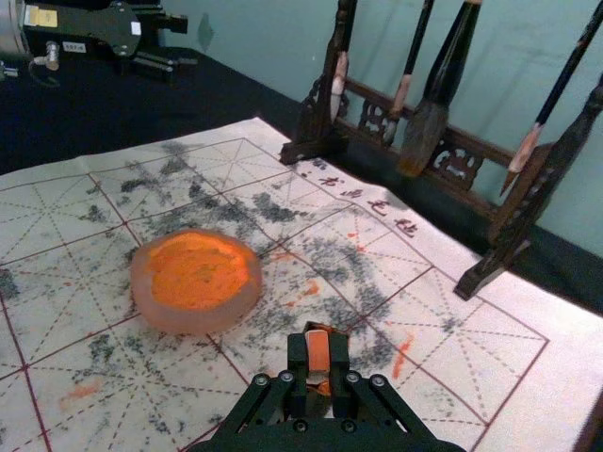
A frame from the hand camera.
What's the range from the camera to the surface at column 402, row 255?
approx. 334 mm
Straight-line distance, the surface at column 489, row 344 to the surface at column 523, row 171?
approx. 131 mm
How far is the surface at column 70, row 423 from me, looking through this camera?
approx. 197 mm
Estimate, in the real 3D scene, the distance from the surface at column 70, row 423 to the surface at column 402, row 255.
approx. 268 mm
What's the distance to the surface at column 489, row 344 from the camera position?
approx. 269 mm
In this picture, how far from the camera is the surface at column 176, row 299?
approx. 253 mm
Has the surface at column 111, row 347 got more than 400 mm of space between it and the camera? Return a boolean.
false
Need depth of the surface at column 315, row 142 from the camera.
approx. 456 mm
